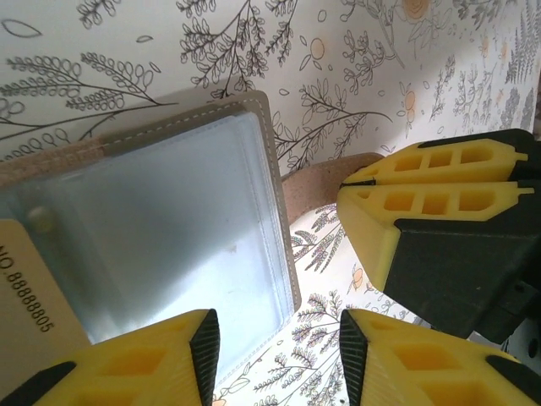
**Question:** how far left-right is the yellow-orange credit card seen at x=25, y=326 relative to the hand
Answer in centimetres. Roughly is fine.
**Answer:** left 6 cm

